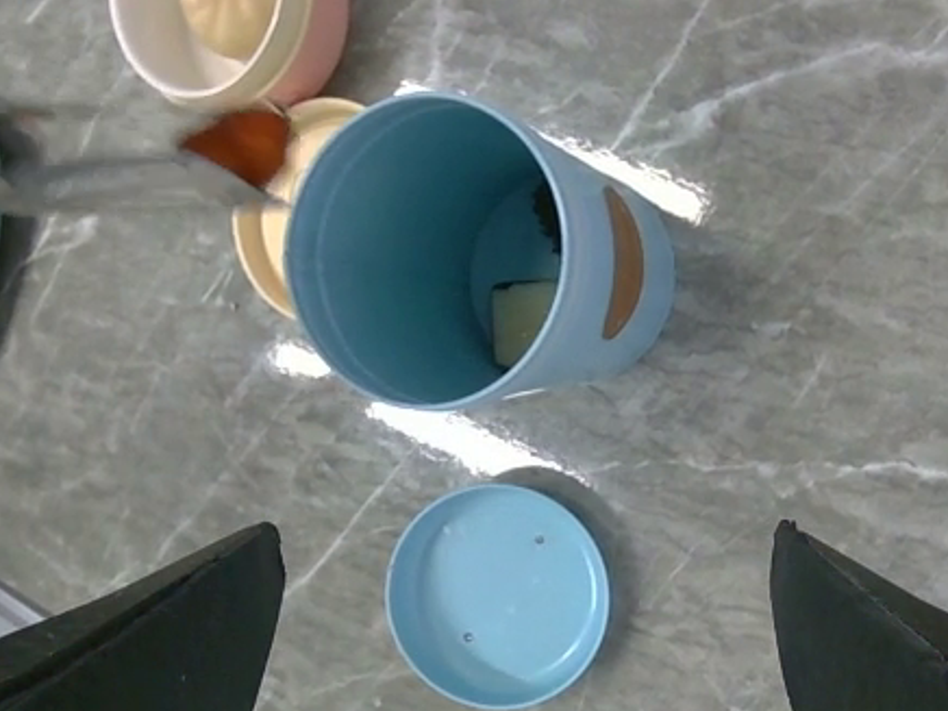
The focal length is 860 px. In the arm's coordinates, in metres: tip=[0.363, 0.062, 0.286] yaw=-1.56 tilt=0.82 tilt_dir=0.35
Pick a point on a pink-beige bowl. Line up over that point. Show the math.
Pink-beige bowl: at (296, 57)
Spot straight below the gripper: (745, 415)
Error right in the image ≈ -0.215 m
Error up in the image ≈ 0.175 m
Image right, in the arm's axes = (cos(yaw), sin(yaw)) = (cos(-1.56), sin(-1.56)) = (0.011, -1.000)
Image up, in the arm's axes = (-sin(yaw), cos(yaw)) = (1.000, 0.011)
Move = error right × image right + error up × image up = -0.215 × (0.011, -1.000) + 0.175 × (1.000, 0.011) = (0.173, 0.217) m
New position = tip + move = (0.363, 0.062) + (0.173, 0.217) = (0.536, 0.279) m
Length of the move = √(0.173² + 0.217²) = 0.278 m
Lined up before moving (within 0.02 m)? 0.278 ≥ 0.02, so no
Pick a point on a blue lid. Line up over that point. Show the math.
Blue lid: at (499, 594)
Spot straight below the gripper: (745, 415)
Error right in the image ≈ -0.122 m
Error up in the image ≈ -0.096 m
Image right, in the arm's axes = (cos(yaw), sin(yaw)) = (cos(-1.56), sin(-1.56)) = (0.011, -1.000)
Image up, in the arm's axes = (-sin(yaw), cos(yaw)) = (1.000, 0.011)
Move = error right × image right + error up × image up = -0.122 × (0.011, -1.000) + (-0.096) × (1.000, 0.011) = (-0.097, 0.121) m
New position = tip + move = (0.363, 0.062) + (-0.097, 0.121) = (0.266, 0.183) m
Length of the move = √((-0.097)² + 0.121²) = 0.155 m
Lined up before moving (within 0.02 m)? 0.155 ≥ 0.02, so no
